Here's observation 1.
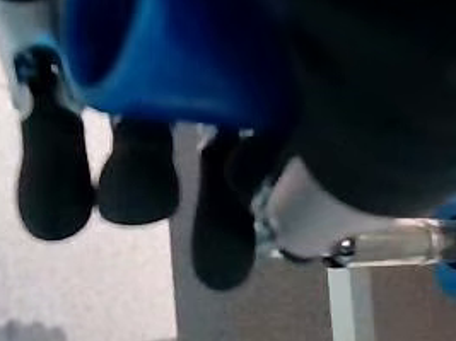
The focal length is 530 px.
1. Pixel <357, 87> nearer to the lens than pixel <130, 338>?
Yes
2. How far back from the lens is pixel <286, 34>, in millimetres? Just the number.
81
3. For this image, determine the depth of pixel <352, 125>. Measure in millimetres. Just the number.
76
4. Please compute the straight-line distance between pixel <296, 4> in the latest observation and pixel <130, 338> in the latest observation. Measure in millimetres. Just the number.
557
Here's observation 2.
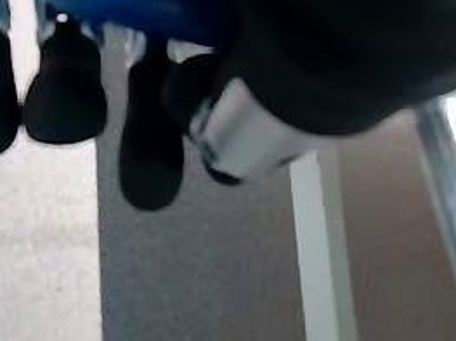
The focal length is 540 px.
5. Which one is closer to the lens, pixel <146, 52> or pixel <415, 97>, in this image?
pixel <415, 97>
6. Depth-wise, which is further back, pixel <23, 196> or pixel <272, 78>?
pixel <23, 196>
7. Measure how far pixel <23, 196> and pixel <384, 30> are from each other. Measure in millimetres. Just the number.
453
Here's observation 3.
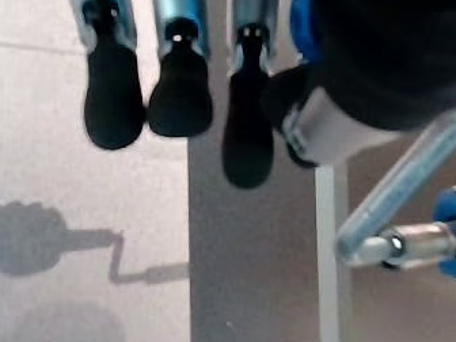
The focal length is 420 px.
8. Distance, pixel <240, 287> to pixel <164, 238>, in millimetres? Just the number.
159
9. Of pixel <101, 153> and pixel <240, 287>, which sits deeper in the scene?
pixel <240, 287>
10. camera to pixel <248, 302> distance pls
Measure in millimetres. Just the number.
676
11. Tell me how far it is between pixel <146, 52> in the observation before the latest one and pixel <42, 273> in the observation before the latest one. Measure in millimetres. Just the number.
382
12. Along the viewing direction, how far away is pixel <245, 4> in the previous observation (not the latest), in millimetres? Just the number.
77
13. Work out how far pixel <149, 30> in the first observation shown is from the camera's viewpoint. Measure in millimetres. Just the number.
84
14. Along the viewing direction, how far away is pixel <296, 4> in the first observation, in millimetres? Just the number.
71
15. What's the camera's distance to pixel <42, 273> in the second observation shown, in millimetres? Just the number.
466
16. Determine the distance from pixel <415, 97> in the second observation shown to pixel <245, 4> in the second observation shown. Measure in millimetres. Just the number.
27
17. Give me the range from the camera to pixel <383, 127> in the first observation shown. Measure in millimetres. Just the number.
72
